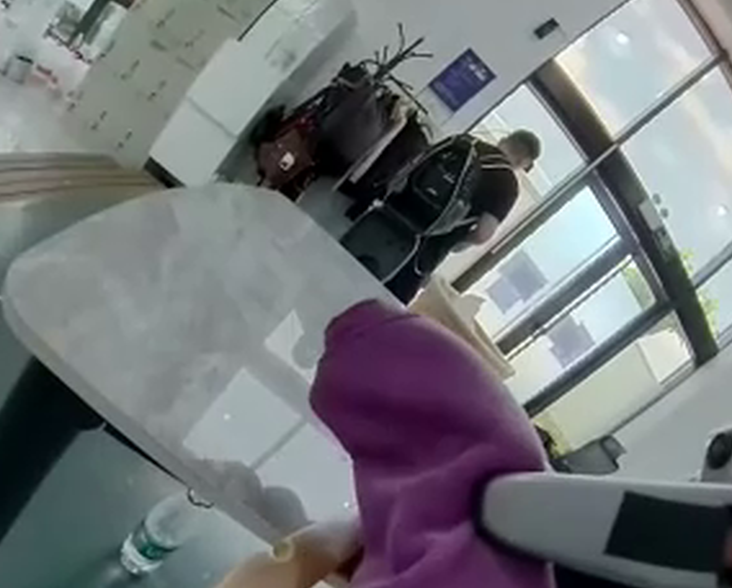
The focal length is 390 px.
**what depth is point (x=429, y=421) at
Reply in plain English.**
About 0.14 m.

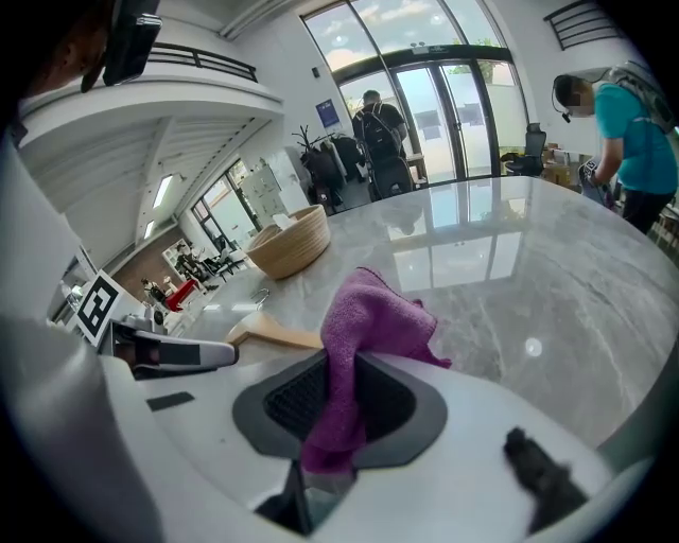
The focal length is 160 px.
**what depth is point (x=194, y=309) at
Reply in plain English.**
About 2.95 m.

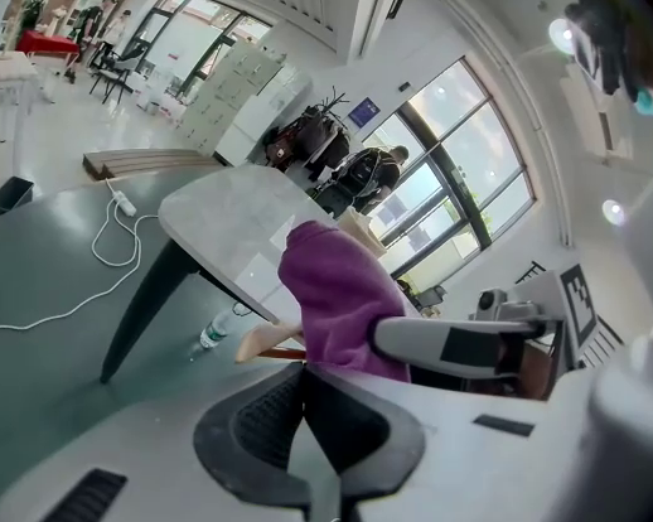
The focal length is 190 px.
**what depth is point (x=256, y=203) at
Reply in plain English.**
About 0.31 m.

